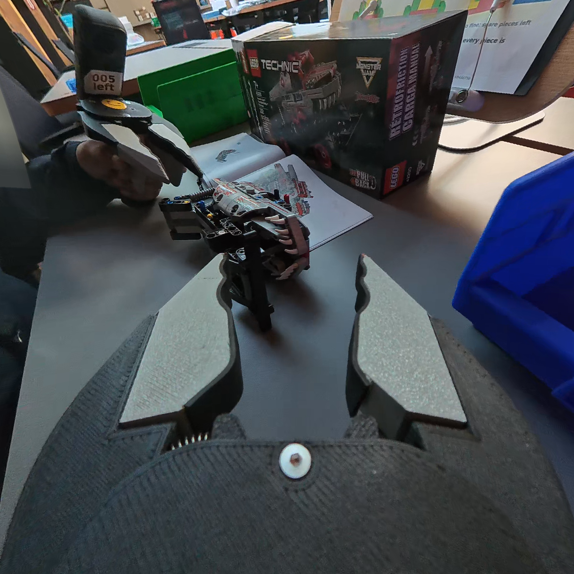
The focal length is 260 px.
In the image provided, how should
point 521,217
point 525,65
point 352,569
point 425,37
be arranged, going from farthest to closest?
point 525,65 > point 425,37 > point 521,217 > point 352,569

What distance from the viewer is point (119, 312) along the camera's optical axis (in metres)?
0.256

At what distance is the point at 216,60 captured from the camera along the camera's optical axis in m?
0.631

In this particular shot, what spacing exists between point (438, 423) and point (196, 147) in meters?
0.561

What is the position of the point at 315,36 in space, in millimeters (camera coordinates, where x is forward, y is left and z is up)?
(264, -29, 260)

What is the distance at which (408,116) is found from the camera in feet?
0.799

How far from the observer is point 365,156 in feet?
0.909

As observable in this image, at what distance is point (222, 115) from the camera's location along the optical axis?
539 millimetres

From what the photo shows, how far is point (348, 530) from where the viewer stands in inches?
1.67

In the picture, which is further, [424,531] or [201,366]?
[201,366]

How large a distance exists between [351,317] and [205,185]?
29.8 centimetres

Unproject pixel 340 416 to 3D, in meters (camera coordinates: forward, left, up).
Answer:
(0.162, -0.033, -0.078)

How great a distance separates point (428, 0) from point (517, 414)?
0.432 metres

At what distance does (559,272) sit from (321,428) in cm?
20.7

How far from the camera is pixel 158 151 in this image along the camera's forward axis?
33.0 centimetres

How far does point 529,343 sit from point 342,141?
0.262 m

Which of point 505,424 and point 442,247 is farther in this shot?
point 442,247

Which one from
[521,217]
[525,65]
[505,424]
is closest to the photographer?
[505,424]

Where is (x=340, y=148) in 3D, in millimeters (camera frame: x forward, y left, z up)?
(303, -62, 164)

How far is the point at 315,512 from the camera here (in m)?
0.044

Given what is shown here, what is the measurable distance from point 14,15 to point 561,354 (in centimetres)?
583.9

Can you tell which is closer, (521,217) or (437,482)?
(437,482)

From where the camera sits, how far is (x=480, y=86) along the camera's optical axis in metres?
0.258
